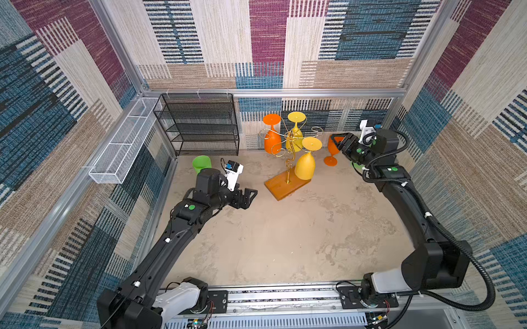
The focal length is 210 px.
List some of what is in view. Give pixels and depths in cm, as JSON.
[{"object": "black mesh shelf rack", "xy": [196, 124], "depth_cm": 113.0}, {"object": "aluminium base rail", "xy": [310, 307], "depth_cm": 73.9}]
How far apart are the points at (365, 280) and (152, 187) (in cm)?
100.0
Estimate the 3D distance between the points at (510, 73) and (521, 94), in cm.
7.1
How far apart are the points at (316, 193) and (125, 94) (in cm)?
96.1
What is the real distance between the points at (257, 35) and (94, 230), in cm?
89.9
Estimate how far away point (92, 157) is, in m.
0.671
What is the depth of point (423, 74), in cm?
88.5
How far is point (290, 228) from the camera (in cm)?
93.4
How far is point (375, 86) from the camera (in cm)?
98.9
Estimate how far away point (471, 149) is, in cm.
67.8
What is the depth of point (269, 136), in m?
0.931
